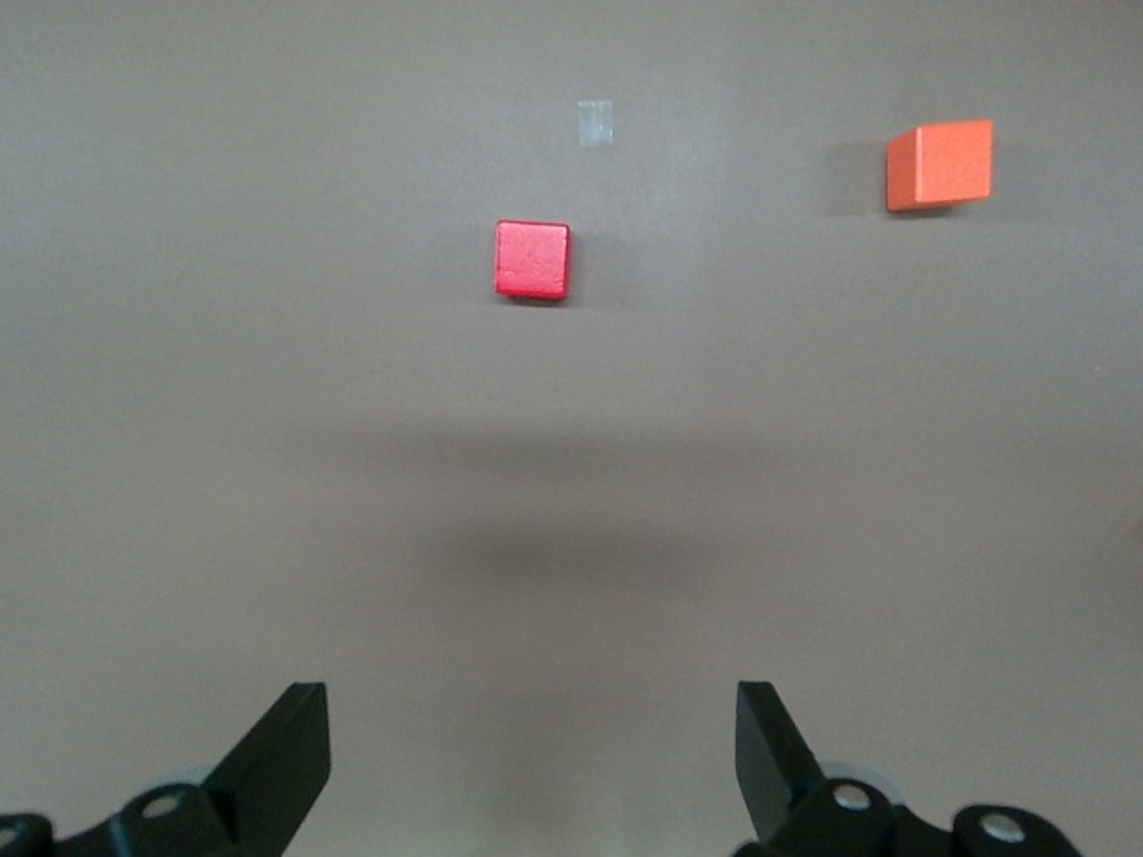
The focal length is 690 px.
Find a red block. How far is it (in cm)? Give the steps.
Location: (533, 259)
Edges: (493, 259), (570, 263)
Apparent span = sqrt((570 - 493)^2 + (263 - 259)^2) = 77 px
Real span ≈ 5.2 cm
Distance from the camera = focal length * real span / apparent span = 690 * 5.2 / 77 = 46.6 cm
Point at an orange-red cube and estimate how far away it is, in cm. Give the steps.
Location: (940, 165)
Edges: (934, 124), (944, 206)
Apparent span = sqrt((944 - 934)^2 + (206 - 124)^2) = 83 px
Real span ≈ 5.3 cm
Distance from the camera = focal length * real span / apparent span = 690 * 5.3 / 83 = 44.1 cm
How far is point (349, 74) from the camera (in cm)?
49.2
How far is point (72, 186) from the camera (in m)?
0.51
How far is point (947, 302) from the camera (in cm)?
51.9
